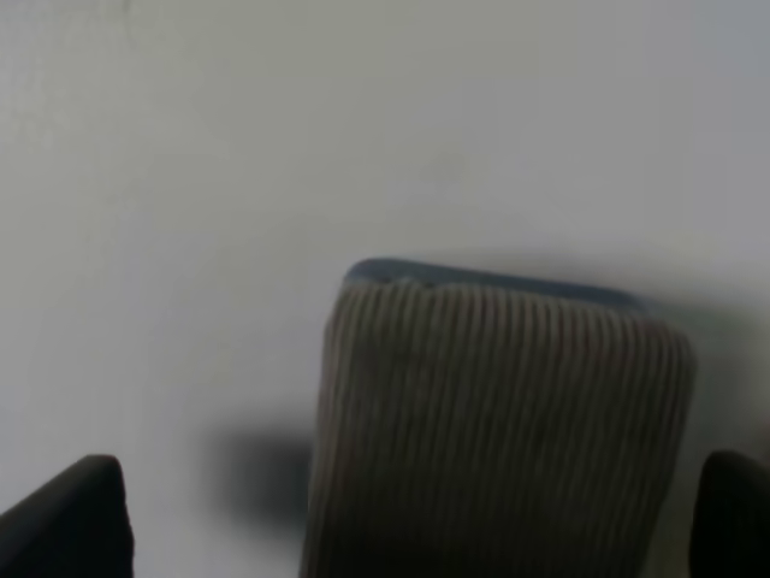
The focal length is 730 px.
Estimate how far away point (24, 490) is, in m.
0.140
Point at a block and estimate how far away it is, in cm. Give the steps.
Pixel: (499, 422)
Edges: (318, 415), (677, 452)
Apparent size = sqrt((677 - 318)**2 + (452 - 415)**2) = 361 px
Physical size ~ 5.5 cm
Depth = focal length * physical size / apparent size = 730 * 5.5 / 361 = 11.1 cm
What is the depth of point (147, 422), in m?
0.136
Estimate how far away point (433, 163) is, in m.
0.124
